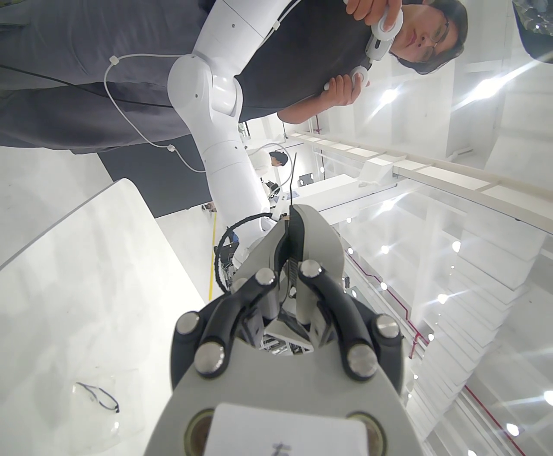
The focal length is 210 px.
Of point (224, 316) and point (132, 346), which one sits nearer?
point (224, 316)

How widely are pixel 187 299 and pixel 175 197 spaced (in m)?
1.212

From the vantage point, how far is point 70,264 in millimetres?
310

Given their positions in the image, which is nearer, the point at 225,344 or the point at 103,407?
the point at 225,344

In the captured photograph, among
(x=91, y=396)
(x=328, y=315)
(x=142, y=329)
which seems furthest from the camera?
(x=142, y=329)

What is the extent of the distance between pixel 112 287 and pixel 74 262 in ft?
0.316

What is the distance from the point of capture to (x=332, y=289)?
8.3 centimetres

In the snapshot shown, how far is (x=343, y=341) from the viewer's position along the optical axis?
0.211 feet

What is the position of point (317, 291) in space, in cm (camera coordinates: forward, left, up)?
(8.3, -1.4, -2.9)

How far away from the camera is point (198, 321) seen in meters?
0.072

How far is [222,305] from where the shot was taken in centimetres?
7.7

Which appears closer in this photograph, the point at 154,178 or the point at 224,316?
the point at 224,316

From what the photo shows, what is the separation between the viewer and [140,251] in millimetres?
523

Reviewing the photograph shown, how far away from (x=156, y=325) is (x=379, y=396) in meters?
0.599

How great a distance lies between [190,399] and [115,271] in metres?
0.494

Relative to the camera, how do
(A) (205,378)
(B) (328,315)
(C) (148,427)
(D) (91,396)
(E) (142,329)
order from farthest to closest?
(E) (142,329) > (C) (148,427) > (D) (91,396) > (B) (328,315) > (A) (205,378)

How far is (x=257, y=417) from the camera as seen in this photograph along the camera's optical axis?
0.154 ft

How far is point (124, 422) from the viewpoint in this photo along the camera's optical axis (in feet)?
0.994

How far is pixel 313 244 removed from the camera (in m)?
0.111

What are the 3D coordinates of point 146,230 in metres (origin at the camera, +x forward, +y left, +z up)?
(0.584, 0.400, -0.034)

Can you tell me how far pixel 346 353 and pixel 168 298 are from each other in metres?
0.672

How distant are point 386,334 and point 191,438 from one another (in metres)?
0.062

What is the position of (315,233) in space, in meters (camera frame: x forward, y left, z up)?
(0.115, -0.018, -0.008)
